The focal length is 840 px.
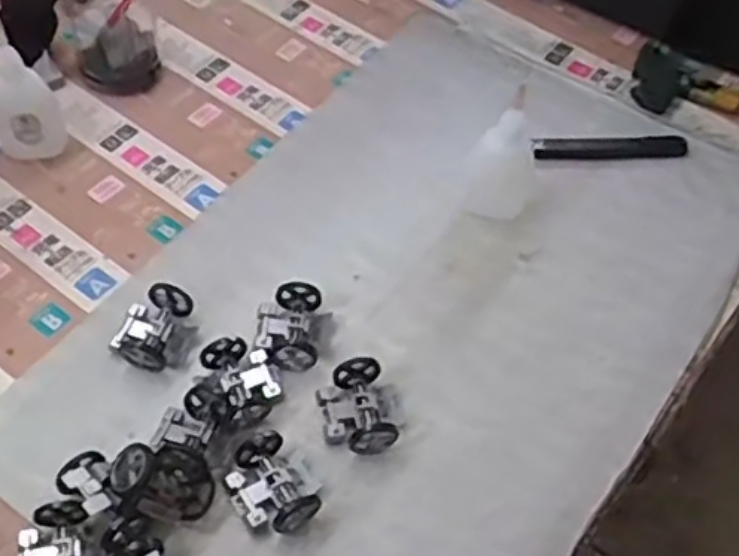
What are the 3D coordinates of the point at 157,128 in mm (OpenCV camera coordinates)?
(-152, -106, 601)

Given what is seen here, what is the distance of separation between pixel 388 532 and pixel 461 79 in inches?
14.15

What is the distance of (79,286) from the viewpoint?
51.6 cm

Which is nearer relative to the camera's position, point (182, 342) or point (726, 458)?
point (182, 342)

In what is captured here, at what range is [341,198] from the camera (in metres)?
0.580

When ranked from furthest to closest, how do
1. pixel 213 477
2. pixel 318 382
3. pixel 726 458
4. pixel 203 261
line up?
pixel 726 458 → pixel 203 261 → pixel 318 382 → pixel 213 477

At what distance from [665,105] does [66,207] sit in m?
0.434

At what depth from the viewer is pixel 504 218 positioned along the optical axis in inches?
22.41

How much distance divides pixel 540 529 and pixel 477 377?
0.096 metres

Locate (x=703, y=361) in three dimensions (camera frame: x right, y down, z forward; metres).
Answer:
(0.205, 0.052, 0.523)

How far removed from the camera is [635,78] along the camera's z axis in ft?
2.124

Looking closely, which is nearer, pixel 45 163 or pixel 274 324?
pixel 274 324

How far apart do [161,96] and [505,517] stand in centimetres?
38.9

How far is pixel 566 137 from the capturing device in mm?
610

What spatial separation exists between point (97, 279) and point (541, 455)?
28.8 cm

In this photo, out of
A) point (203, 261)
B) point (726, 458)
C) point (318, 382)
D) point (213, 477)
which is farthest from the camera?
point (726, 458)

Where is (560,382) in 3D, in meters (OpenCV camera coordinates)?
(0.113, 0.062, 0.499)

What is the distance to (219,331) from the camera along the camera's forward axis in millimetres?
499

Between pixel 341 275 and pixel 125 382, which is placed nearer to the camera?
pixel 125 382

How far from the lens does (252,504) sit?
1.399ft

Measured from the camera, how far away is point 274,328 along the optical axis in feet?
1.620

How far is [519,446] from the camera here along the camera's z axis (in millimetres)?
472

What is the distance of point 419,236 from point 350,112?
118 mm
